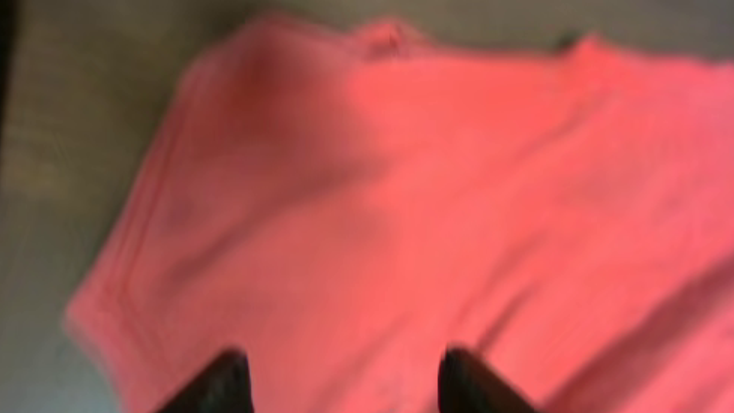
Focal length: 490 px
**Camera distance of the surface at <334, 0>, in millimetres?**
268

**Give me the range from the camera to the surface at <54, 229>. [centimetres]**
20.3

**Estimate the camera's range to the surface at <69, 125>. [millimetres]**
211

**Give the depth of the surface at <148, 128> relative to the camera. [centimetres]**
22.3

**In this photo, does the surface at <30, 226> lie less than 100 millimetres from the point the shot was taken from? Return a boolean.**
False

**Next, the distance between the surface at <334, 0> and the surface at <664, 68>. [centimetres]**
24.3

